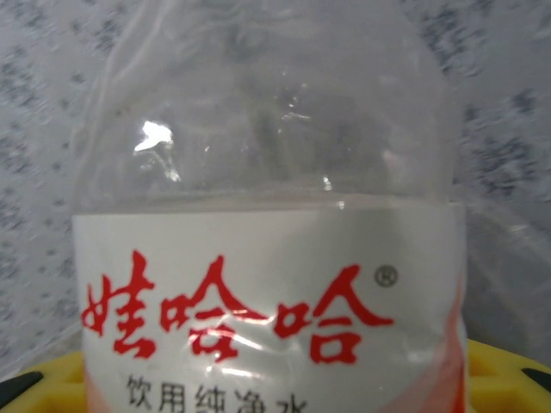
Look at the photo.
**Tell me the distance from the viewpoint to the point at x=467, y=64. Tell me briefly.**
About 19.8 cm.

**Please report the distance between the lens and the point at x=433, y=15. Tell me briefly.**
Roughly 20.1 cm.

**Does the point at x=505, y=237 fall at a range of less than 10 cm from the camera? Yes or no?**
No

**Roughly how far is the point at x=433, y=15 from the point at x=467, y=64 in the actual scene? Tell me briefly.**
My estimate is 3.6 cm.

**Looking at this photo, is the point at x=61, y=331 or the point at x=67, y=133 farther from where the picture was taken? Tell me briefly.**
The point at x=61, y=331 is farther.

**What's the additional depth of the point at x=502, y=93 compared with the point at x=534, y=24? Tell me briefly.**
3.1 cm.

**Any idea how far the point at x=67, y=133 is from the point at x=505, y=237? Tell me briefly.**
About 47.1 cm apart.

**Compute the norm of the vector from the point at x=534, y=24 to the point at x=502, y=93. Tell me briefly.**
It comes to 3.8 cm.

